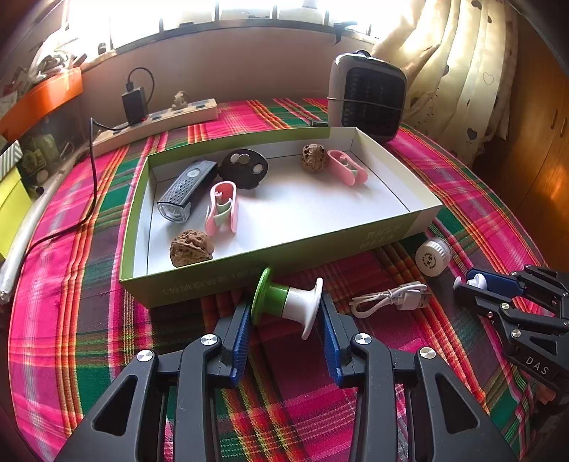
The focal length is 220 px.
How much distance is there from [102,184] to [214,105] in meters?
0.230

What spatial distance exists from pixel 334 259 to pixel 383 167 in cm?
13.4

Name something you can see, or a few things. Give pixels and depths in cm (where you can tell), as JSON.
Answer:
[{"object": "plaid cloth", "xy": [89, 313]}, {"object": "open box", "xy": [320, 248], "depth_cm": 12.8}]

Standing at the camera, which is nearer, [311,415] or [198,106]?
[311,415]

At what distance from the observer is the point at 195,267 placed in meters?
0.101

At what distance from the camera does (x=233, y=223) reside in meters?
0.156

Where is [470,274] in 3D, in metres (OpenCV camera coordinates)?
(0.158, 0.028, 0.135)

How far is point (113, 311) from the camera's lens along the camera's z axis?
0.372 ft

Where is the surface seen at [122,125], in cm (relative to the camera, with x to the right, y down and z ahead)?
(-31.0, -22.2, 28.9)

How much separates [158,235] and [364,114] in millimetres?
289

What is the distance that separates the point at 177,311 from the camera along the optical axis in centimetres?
12.1

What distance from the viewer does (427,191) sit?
0.162m

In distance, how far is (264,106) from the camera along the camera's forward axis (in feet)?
1.262

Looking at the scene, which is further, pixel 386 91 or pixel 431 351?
pixel 386 91

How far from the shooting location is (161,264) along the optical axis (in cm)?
13.9

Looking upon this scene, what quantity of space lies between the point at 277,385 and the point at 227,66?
58.7 centimetres

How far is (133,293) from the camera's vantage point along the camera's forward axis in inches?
3.94

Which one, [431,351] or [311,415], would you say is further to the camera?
[311,415]
